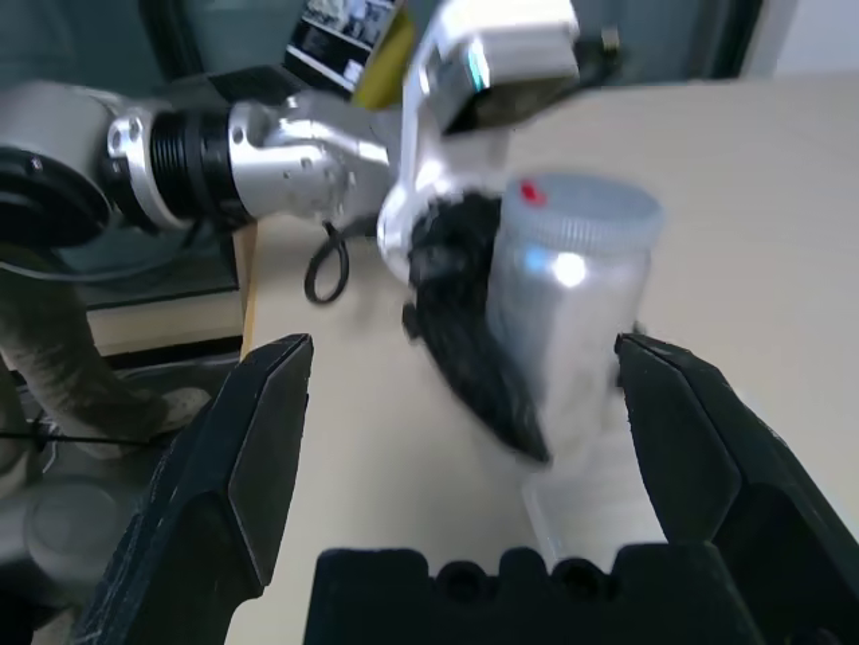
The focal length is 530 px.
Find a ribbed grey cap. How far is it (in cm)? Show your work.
Location: (597, 225)
Edges: (502, 201), (660, 225)
Apparent size = sqrt((660 - 502)^2 + (225 - 201)^2) = 160 px
Actual size: about 4.7 cm
Distance from the camera = focal length * actual size / apparent size = 530 * 4.7 / 160 = 15.6 cm
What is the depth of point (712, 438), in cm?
8.3
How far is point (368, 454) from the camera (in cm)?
28.6
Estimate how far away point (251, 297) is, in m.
0.399
